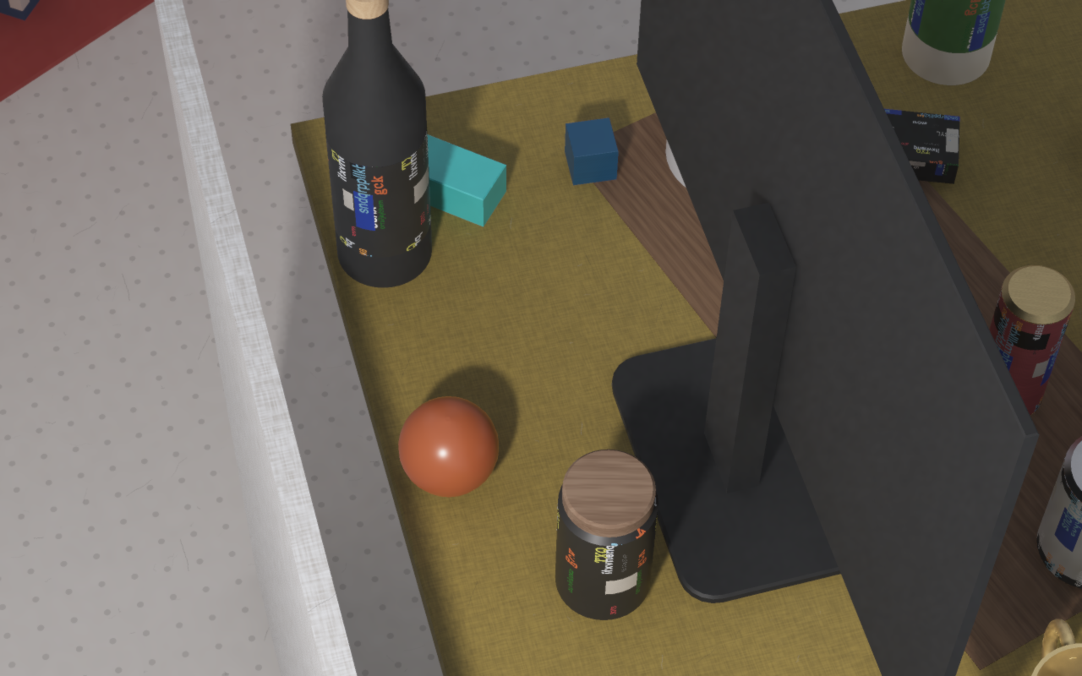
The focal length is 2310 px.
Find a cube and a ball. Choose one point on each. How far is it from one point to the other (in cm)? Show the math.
Cube: at (591, 151), depth ≈ 186.6 cm
Ball: at (448, 446), depth ≈ 166.4 cm
Offset across the image ≈ 25.3 cm
Depth offset = 186.6 − 166.4 = 20.2 cm
Distance = √(offset across the image² + depth offset²) = √(25.3² + 20.2²) = 32.4 cm
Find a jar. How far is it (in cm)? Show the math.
Position in the image: (605, 534)
Opposite edges: (557, 531), (654, 537)
Apparent size = √((654 − 557)² + (537 − 531)²) = 97 px
Actual size ≈ 6.7 cm
Distance = focal length × actual size / apparent size = 2310 × 6.7 / 97 = 159.6 cm
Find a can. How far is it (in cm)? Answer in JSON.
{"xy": [1032, 327], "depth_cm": 166.2}
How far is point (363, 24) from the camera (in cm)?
161.7
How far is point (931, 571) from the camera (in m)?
1.36
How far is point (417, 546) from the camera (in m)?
1.70
